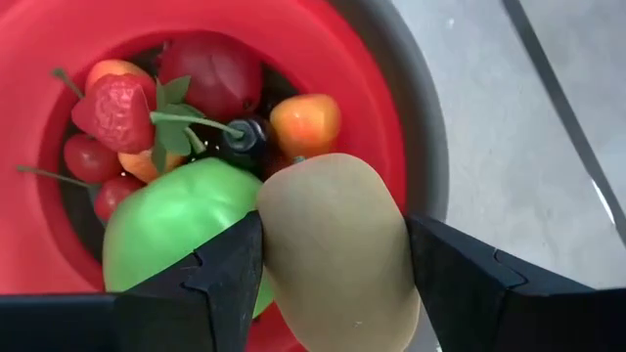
Can you confirm whether the strawberry at column 111, row 112 is narrower than 6.3 cm? (yes/no) yes
If someone slid the strawberry at column 111, row 112 over to the orange at column 138, row 165, would it travel up or down in the frame? down
